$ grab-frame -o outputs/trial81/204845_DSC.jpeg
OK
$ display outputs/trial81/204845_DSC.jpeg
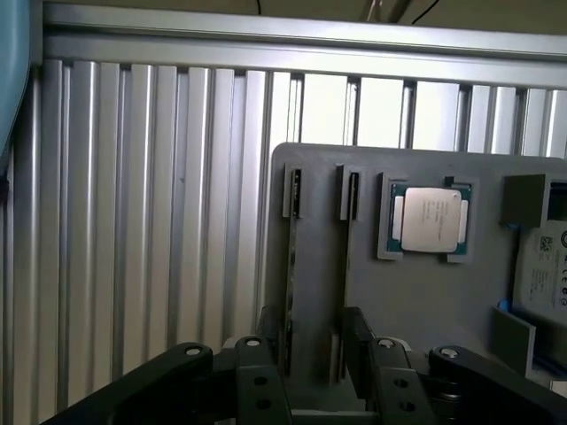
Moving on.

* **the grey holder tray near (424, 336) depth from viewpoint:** 24.7 centimeters
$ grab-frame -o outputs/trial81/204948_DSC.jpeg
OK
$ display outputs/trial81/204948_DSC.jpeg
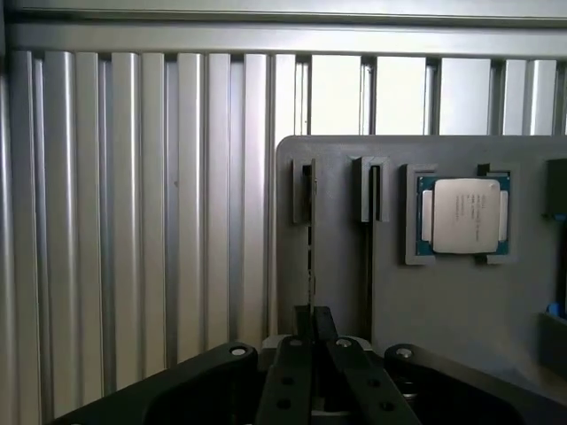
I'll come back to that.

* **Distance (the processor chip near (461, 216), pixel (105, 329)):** 22.7 centimeters
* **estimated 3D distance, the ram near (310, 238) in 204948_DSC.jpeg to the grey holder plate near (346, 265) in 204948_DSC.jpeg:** 2.7 centimeters
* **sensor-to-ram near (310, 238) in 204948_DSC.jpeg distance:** 20.9 centimeters
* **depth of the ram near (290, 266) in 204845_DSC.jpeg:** 23.7 centimeters
